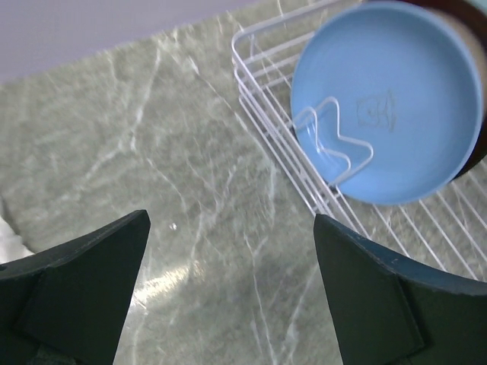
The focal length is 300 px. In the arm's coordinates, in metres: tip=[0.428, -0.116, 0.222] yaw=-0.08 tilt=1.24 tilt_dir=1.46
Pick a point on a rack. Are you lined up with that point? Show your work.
Rack: at (438, 231)
Going straight down, the gripper lands at: (220, 262)
Offset right in the image ≈ 0.282 m
Offset up in the image ≈ 0.045 m
Image right, in the arm's axes = (cos(yaw), sin(yaw)) = (cos(-0.08), sin(-0.08)) = (0.997, -0.080)
Image up, in the arm's axes = (-sin(yaw), cos(yaw)) = (0.080, 0.997)
Move = offset right × image right + offset up × image up = 0.282 × (0.997, -0.080) + 0.045 × (0.080, 0.997) = (0.285, 0.022) m
New position = tip + move = (0.428, -0.116) + (0.285, 0.022) = (0.713, -0.094) m
Distance to move = √(0.285² + 0.022²) = 0.286 m
Lined up (within 0.02 m)? 0.286 ≥ 0.02, so no
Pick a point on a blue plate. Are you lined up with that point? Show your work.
Blue plate: at (399, 72)
Going straight down, the gripper lands at: (220, 262)
Offset right in the image ≈ 0.159 m
Offset up in the image ≈ 0.162 m
Image right, in the arm's axes = (cos(yaw), sin(yaw)) = (cos(-0.08), sin(-0.08)) = (0.997, -0.080)
Image up, in the arm's axes = (-sin(yaw), cos(yaw)) = (0.080, 0.997)
Move = offset right × image right + offset up × image up = 0.159 × (0.997, -0.080) + 0.162 × (0.080, 0.997) = (0.171, 0.149) m
New position = tip + move = (0.428, -0.116) + (0.171, 0.149) = (0.599, 0.033) m
Distance to move = √(0.171² + 0.149²) = 0.227 m
Lined up (within 0.02 m)? 0.227 ≥ 0.02, so no
